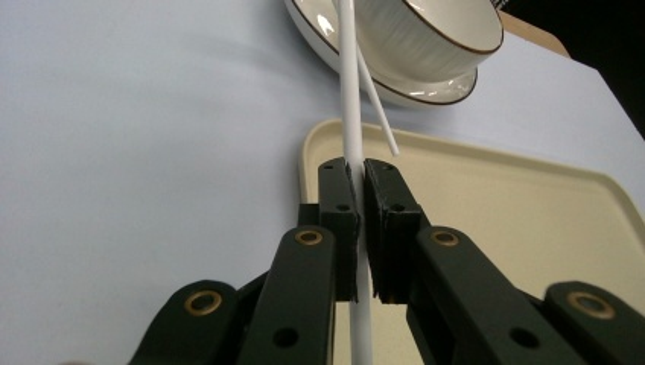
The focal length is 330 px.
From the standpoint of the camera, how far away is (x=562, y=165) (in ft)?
1.023

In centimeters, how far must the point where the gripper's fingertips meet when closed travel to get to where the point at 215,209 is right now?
7.9

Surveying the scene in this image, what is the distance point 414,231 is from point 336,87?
0.176 metres

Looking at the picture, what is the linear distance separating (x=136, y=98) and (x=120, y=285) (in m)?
0.092

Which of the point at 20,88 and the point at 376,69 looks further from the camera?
the point at 376,69

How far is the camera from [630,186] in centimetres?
40.0

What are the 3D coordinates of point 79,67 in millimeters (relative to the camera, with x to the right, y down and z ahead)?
(-118, -56, 159)

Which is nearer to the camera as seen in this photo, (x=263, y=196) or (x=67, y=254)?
(x=67, y=254)

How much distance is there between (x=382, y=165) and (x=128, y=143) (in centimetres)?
12.1

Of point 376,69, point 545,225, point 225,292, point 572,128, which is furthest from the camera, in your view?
point 572,128

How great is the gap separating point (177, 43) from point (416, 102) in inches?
6.04

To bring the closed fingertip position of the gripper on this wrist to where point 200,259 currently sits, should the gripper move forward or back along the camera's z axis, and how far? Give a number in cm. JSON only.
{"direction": "forward", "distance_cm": 3.5}

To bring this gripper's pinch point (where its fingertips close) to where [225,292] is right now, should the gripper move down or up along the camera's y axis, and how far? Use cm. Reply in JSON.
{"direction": "down", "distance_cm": 1.8}

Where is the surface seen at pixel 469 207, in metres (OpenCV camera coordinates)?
(0.107, 0.018, 0.240)

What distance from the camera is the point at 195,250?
147 mm

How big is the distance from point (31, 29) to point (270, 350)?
0.197m

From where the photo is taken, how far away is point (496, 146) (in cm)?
30.2

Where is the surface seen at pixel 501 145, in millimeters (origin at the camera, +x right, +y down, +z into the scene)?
(167, -35, 307)

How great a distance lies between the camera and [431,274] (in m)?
0.066

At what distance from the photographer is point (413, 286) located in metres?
0.079

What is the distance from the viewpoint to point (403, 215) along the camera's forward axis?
0.079m

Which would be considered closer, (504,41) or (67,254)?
(67,254)

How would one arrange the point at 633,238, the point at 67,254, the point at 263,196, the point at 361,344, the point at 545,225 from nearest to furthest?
the point at 361,344
the point at 67,254
the point at 263,196
the point at 545,225
the point at 633,238

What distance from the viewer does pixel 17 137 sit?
0.443 ft

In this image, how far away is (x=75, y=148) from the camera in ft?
0.469

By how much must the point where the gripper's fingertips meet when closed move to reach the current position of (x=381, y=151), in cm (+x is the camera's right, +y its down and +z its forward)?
(2.9, -2.3, 11.0)

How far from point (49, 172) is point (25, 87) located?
4.3 cm
